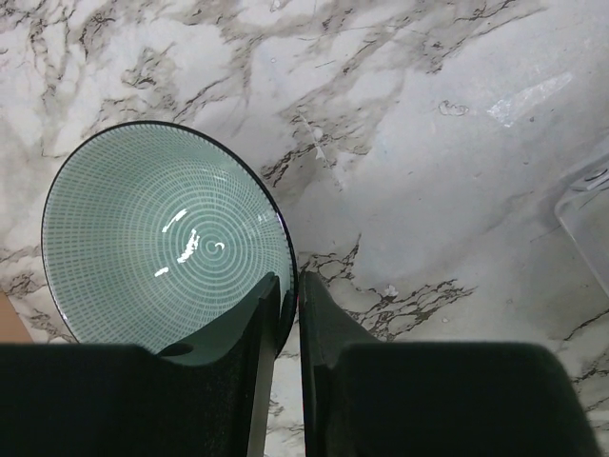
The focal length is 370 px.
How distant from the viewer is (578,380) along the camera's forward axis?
0.557ft

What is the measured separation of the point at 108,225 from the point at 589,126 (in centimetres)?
21.5

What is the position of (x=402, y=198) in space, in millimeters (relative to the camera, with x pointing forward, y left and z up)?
(173, -44, 16)

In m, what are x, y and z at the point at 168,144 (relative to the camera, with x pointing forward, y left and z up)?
(0.156, 0.059, 0.038)

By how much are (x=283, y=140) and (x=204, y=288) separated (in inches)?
3.41

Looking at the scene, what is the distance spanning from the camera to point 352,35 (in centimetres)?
16.5

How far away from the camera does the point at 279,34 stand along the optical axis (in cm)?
17.3

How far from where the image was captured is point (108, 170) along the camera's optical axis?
16.4 centimetres

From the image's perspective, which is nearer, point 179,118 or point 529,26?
point 529,26

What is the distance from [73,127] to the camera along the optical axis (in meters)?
0.21

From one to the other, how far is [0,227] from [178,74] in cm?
15.9

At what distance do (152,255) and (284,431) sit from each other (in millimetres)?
125

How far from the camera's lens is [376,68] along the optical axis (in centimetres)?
16.5

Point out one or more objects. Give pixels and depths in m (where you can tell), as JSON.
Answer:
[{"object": "plain pale teal bowl", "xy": [162, 238], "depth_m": 0.191}, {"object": "clear rack", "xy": [587, 195]}]

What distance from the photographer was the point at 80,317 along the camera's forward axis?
0.555 ft

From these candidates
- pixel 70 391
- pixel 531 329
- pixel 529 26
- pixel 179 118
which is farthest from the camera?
pixel 179 118

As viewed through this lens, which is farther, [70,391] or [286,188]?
[286,188]

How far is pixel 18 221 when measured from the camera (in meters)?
0.23
